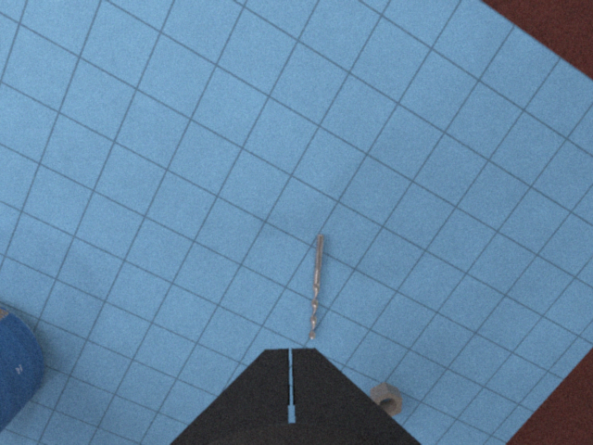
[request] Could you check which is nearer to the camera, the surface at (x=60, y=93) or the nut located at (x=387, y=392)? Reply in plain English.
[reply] That's the surface at (x=60, y=93).
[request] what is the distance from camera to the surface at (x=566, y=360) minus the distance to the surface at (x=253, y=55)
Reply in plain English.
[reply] Around 0.050 metres deeper.
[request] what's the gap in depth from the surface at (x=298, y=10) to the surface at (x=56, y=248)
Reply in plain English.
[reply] The surface at (x=56, y=248) sits 0.026 metres further back.
